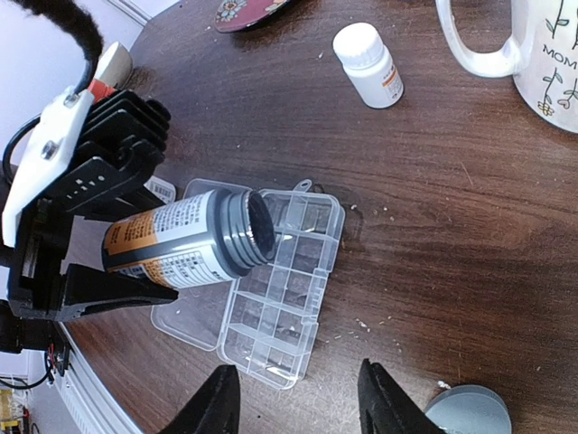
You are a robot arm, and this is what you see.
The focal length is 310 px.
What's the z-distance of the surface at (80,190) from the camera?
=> Around 8.9 centimeters.
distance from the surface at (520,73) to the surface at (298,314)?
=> Around 20.6 centimeters.
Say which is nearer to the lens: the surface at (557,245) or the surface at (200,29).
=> The surface at (557,245).
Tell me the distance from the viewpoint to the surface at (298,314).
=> Around 19.1 centimeters.
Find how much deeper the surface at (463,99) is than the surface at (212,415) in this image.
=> Around 11.0 centimeters.
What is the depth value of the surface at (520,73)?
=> Around 13.4 centimeters.
